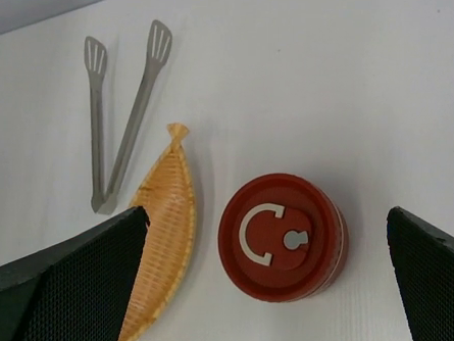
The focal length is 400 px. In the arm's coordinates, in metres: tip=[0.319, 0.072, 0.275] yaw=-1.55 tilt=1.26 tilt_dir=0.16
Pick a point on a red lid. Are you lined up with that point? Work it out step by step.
Red lid: at (284, 233)
Going straight down, the gripper lands at: (375, 272)
Offset right in the image ≈ -0.068 m
Offset up in the image ≈ 0.030 m
Image right, in the arm's axes = (cos(yaw), sin(yaw)) = (cos(-1.55), sin(-1.55)) = (0.021, -1.000)
Image up, in the arm's axes = (-sin(yaw), cos(yaw)) = (1.000, 0.021)
Move = offset right × image right + offset up × image up = -0.068 × (0.021, -1.000) + 0.030 × (1.000, 0.021) = (0.029, 0.069) m
Target = tip + move = (0.319, 0.072) + (0.029, 0.069) = (0.348, 0.141) m
Length of the move = √(0.029² + 0.069²) = 0.075 m
Lined up (within 0.02 m)? 0.075 ≥ 0.02, so no
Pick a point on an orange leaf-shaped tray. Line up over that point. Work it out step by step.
Orange leaf-shaped tray: at (165, 192)
Going straight down, the gripper lands at: (375, 272)
Offset right in the image ≈ -0.235 m
Offset up in the image ≈ 0.097 m
Image right, in the arm's axes = (cos(yaw), sin(yaw)) = (cos(-1.55), sin(-1.55)) = (0.021, -1.000)
Image up, in the arm's axes = (-sin(yaw), cos(yaw)) = (1.000, 0.021)
Move = offset right × image right + offset up × image up = -0.235 × (0.021, -1.000) + 0.097 × (1.000, 0.021) = (0.092, 0.237) m
Target = tip + move = (0.319, 0.072) + (0.092, 0.237) = (0.411, 0.309) m
Length of the move = √(0.092² + 0.237²) = 0.254 m
Lined up already (within 0.02 m)? 0.254 ≥ 0.02, so no
